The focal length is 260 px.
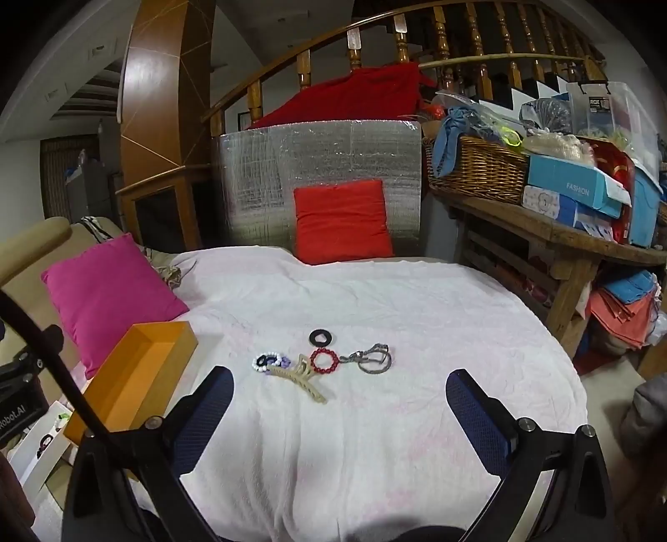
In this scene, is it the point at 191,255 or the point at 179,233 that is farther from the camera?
the point at 179,233

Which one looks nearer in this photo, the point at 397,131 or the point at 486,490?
the point at 486,490

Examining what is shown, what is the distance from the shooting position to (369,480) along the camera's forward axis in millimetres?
267

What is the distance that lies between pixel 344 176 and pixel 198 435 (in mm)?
1191

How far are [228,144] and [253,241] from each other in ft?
1.707

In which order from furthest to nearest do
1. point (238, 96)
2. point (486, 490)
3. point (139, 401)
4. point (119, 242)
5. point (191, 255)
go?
1. point (238, 96)
2. point (191, 255)
3. point (119, 242)
4. point (139, 401)
5. point (486, 490)

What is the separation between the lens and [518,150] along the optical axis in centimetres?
61.6

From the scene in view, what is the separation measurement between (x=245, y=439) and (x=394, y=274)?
64.4 centimetres

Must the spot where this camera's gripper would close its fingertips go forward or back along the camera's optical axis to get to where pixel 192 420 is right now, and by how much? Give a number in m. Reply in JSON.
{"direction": "back", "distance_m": 0.061}

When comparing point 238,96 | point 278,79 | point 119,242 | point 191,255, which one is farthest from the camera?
point 278,79

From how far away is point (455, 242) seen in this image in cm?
127.8

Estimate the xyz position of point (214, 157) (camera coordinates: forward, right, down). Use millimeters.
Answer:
(1020, -605, -664)

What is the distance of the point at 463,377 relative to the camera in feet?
0.310

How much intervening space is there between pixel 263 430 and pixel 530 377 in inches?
19.21

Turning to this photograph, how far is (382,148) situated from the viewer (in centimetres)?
102.8

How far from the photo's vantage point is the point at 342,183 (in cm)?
111.1

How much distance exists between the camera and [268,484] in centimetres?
26.1

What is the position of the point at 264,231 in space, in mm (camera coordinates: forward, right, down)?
(1233, -372, -315)

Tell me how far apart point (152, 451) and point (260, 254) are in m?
0.874

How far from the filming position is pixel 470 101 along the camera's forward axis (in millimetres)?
598

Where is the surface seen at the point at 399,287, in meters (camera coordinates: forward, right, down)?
(0.720, 0.177, -0.017)

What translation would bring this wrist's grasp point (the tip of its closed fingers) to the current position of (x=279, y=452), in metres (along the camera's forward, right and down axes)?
(0.175, -0.084, 0.188)

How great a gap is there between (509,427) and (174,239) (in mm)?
1293

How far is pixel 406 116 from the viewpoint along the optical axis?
933mm

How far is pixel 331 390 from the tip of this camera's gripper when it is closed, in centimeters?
30.4

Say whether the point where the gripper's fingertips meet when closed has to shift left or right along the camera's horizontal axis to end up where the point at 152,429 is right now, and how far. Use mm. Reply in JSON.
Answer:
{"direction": "left", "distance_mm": 60}

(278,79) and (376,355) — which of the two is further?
(278,79)
